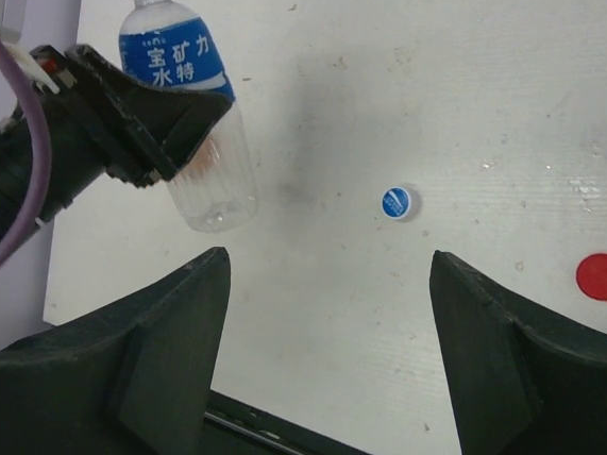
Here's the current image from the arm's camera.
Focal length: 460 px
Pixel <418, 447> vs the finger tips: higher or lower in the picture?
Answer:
Lower.
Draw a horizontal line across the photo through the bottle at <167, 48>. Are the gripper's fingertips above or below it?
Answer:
Below.
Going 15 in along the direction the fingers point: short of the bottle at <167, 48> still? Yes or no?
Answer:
No.
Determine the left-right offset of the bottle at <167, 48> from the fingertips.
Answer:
Left: 11.5 cm.
